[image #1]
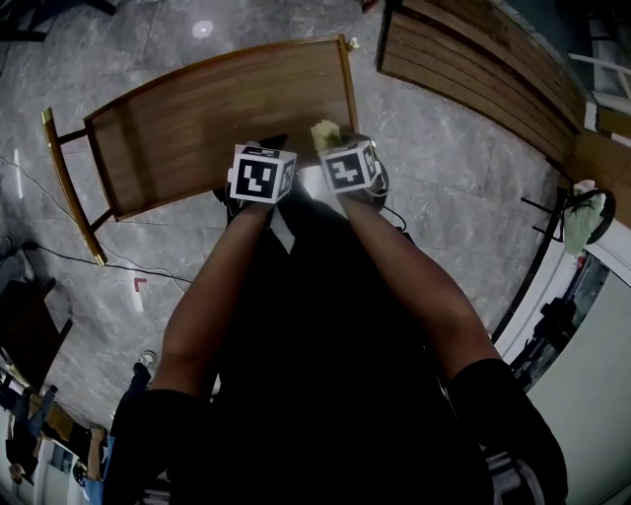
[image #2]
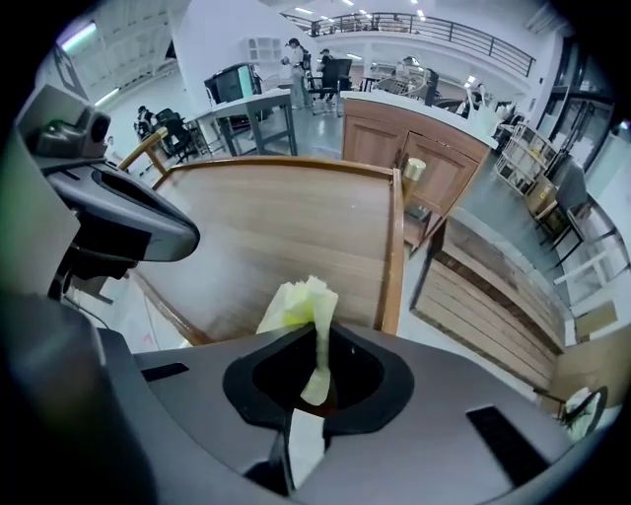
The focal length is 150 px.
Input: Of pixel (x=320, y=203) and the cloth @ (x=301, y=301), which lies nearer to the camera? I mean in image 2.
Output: The cloth @ (x=301, y=301)
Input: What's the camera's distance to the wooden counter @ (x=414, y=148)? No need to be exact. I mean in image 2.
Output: ~448 millimeters
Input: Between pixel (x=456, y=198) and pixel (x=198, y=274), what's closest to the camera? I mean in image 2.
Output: Pixel (x=198, y=274)
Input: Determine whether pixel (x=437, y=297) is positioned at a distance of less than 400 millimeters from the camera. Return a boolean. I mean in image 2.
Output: False
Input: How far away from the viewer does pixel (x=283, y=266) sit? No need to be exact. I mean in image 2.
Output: ~149 millimeters
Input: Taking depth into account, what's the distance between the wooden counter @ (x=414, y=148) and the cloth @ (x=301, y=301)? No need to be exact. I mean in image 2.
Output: ~656 millimeters
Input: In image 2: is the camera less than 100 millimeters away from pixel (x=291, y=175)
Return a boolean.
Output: False
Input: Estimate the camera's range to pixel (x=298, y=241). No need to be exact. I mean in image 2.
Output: ~162 millimeters
